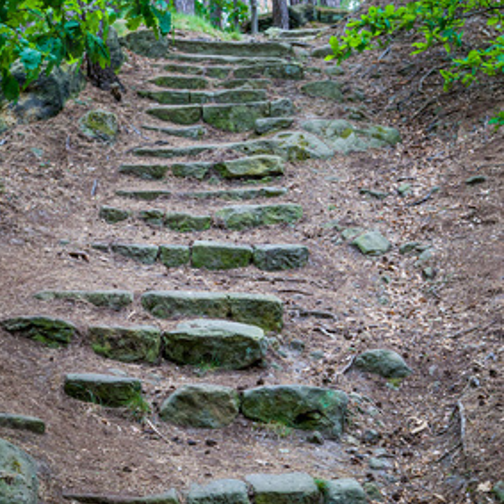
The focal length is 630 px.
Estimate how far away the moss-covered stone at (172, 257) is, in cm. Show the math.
Edges: (159, 256), (190, 256)
Physical size ≈ 27.3 cm
Size in the image = 190 − 159 = 31 px
Depth = focal length × physical size ÷ size in the image = 630 × 27.3 ÷ 31 = 554.8 cm
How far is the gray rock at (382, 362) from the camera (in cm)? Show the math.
Edges: (356, 356), (409, 372)
Physical size ≈ 38.6 cm
Size in the image = √((409 − 356)² + (372 − 356)²) = 55 px
Depth = focal length × physical size ÷ size in the image = 630 × 38.6 ÷ 55 = 442.1 cm
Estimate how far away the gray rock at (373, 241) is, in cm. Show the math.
Edges: (351, 243), (390, 244)
Physical size ≈ 36.8 cm
Size in the image = √((390 − 351)² + (244 − 243)²) = 39 px
Depth = focal length × physical size ÷ size in the image = 630 × 36.8 ÷ 39 = 594.5 cm
